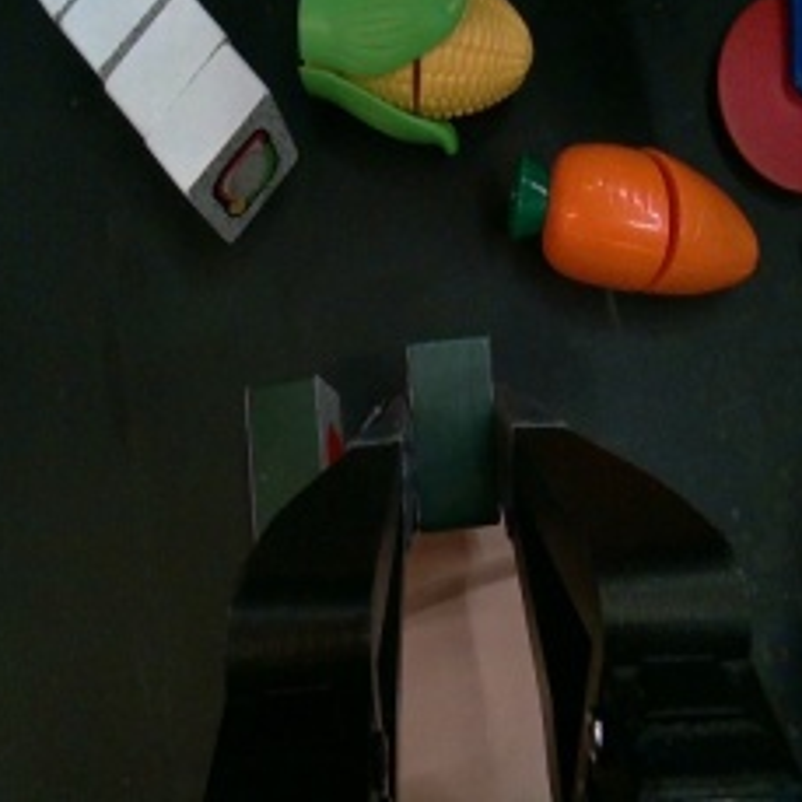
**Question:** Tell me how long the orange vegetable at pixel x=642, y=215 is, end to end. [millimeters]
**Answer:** 67

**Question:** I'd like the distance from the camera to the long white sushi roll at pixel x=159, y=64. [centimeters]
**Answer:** 17.0

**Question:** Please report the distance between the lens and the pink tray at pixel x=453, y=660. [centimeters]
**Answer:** 17.7

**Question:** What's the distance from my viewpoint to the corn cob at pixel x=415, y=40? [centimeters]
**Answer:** 17.3

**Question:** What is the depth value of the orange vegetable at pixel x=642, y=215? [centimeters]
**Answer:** 17.1

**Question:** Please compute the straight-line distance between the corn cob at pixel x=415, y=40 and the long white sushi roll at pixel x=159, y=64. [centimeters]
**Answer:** 8.0

